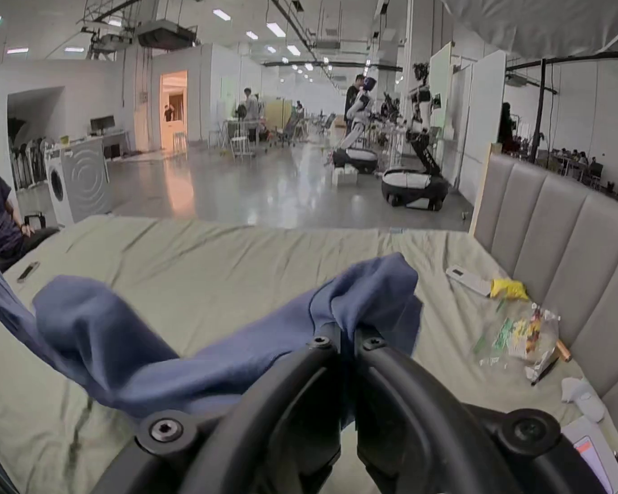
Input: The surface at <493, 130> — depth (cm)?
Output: 183.3 centimetres
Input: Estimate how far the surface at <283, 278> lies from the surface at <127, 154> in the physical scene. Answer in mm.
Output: 7642 millimetres
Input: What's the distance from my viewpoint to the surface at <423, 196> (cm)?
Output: 235.4 centimetres
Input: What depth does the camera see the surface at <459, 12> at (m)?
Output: 0.569 metres
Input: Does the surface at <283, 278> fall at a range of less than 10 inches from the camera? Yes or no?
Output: no
